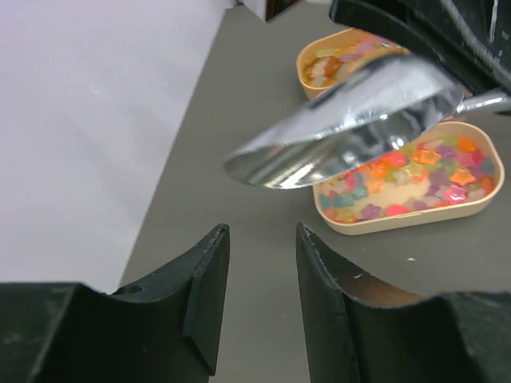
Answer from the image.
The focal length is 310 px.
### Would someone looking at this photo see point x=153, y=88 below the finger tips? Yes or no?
No.

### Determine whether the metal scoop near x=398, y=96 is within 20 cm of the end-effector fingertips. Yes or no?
yes

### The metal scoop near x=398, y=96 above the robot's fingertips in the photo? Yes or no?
Yes.

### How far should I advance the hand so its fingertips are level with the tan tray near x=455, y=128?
19.8 cm or so.

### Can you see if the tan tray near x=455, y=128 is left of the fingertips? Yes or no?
no

